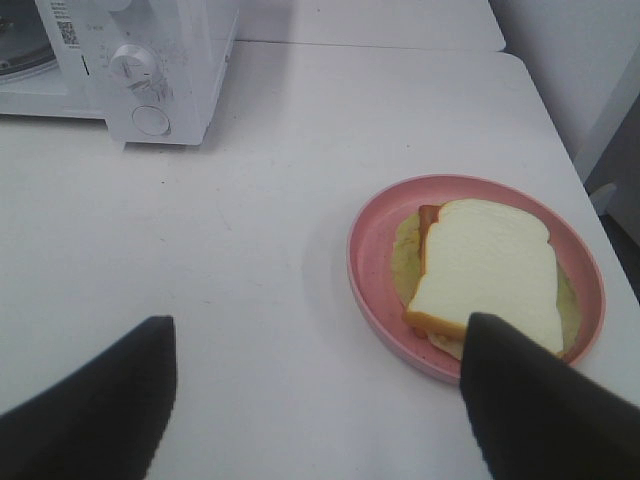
the sandwich at (x=491, y=266) observed depth:
38.8 cm
measured depth of the round pink plate at (x=361, y=284):
42.3 cm
camera-to-point at (x=9, y=90) distance:
48.1 cm
